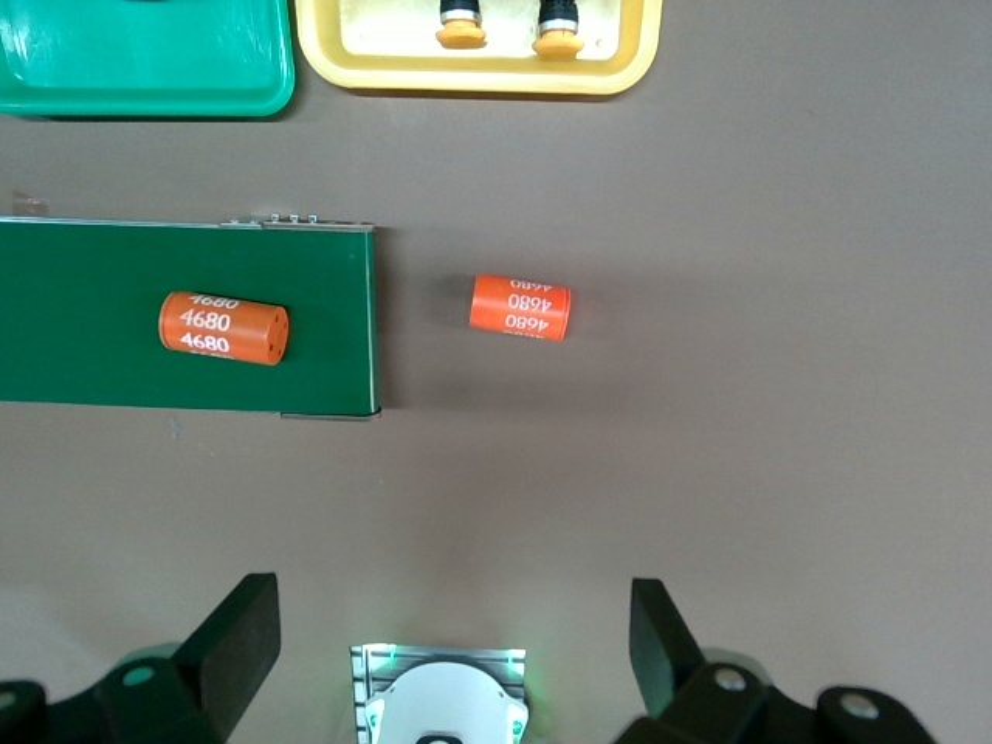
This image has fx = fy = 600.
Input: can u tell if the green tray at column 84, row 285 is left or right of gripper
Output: left
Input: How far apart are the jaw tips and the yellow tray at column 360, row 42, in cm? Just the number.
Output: 44.8
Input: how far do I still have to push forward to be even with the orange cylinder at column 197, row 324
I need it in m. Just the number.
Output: 0.298
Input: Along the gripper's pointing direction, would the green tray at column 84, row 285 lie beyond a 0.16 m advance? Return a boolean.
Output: true
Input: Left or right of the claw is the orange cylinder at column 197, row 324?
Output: left
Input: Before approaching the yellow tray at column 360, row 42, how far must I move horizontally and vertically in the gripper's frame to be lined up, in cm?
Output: left 9.5, then up 28.2
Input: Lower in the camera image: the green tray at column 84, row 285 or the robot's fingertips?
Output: the robot's fingertips
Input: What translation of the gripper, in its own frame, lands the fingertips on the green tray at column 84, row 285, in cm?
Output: left 30.9, then up 9.3, then forward 31.3
